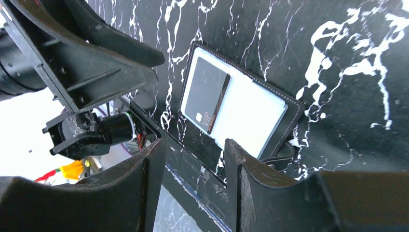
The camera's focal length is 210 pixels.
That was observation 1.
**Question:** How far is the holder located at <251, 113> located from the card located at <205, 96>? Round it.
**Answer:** about 3 in

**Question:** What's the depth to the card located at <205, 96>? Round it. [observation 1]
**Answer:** about 10 in

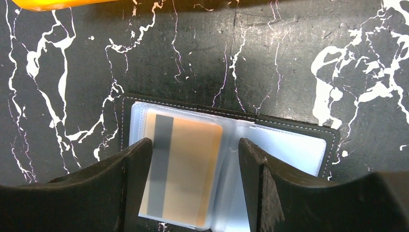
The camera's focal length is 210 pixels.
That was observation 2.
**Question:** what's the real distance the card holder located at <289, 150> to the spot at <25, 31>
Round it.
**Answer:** about 9 in

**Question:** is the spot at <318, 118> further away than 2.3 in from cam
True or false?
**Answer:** true

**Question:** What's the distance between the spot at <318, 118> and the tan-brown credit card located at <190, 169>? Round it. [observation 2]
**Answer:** about 4 in

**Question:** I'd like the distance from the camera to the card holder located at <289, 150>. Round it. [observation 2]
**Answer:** about 6 in

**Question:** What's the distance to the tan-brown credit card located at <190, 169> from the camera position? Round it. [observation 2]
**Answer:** about 6 in

